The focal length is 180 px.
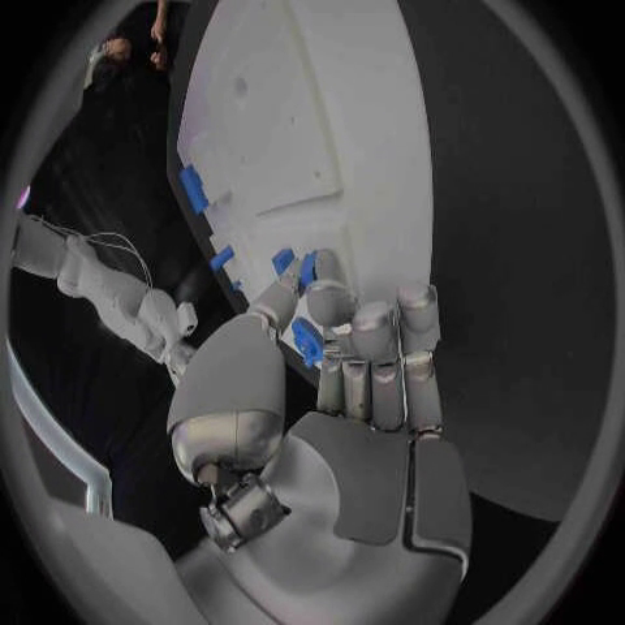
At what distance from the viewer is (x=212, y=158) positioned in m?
0.151

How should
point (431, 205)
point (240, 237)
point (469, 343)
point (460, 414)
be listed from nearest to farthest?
point (431, 205) < point (469, 343) < point (460, 414) < point (240, 237)

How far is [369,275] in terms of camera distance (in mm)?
119

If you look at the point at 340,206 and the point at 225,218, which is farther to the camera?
the point at 225,218

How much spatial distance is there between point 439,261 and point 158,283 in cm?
103.5

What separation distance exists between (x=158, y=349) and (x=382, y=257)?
40.6 cm

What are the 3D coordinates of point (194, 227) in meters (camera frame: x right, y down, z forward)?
(-0.356, -0.204, 0.432)

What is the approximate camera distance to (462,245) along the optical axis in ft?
0.223

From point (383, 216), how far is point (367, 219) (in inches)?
0.40

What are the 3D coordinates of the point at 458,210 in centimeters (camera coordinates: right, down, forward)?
(6.7, -3.9, 6.1)

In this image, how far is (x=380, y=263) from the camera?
10.7 cm

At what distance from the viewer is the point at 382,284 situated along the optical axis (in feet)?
0.377

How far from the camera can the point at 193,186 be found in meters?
0.194

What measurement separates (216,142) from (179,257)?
86.0 cm

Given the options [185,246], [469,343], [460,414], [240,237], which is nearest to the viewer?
[469,343]

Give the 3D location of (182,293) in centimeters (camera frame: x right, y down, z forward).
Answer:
(-69.4, -8.3, 78.1)

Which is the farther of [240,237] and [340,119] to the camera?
[240,237]

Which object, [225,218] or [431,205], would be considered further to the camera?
[225,218]

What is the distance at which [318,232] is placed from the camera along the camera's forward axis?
0.119 metres

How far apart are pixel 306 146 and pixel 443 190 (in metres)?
0.075

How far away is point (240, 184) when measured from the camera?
153 millimetres

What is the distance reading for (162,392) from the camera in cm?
84.3
